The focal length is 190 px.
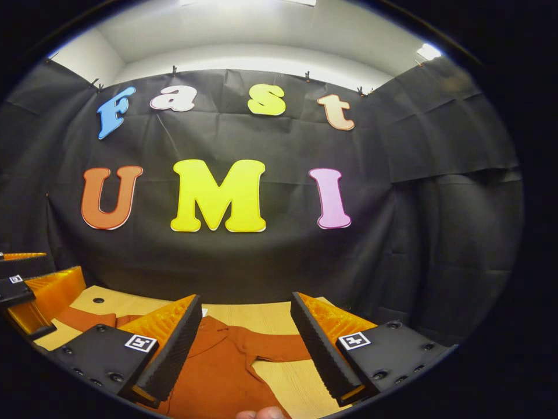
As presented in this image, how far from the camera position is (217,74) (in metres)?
0.752

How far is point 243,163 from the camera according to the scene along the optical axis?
0.727 meters

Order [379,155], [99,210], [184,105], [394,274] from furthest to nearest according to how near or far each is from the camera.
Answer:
[379,155], [394,274], [184,105], [99,210]

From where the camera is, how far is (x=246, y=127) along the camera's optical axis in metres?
0.769

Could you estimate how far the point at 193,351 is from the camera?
0.988 ft

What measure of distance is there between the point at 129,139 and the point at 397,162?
4.655 ft

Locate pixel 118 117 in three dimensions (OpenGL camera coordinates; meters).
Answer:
(-0.726, 0.522, -0.532)

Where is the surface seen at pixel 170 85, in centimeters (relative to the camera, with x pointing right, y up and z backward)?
(-52.0, 75.1, -64.3)

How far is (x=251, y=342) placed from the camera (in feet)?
1.283

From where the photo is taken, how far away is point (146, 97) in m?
0.587

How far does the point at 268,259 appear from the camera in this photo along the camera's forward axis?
0.706m

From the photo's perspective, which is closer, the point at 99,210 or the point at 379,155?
the point at 99,210

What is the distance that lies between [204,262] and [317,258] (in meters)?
0.469

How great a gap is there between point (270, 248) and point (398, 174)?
0.888m

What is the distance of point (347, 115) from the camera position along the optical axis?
0.982 m

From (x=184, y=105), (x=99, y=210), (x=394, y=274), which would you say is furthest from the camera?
(x=394, y=274)

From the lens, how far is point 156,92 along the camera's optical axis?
1.997 ft

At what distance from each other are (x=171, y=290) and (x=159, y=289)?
0.055 metres

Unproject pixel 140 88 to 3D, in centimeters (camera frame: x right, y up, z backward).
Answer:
(-67.3, 74.7, -57.2)

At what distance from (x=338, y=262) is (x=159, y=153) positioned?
3.161ft

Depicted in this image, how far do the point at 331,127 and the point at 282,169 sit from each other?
0.452 metres

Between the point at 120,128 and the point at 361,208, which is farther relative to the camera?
the point at 361,208
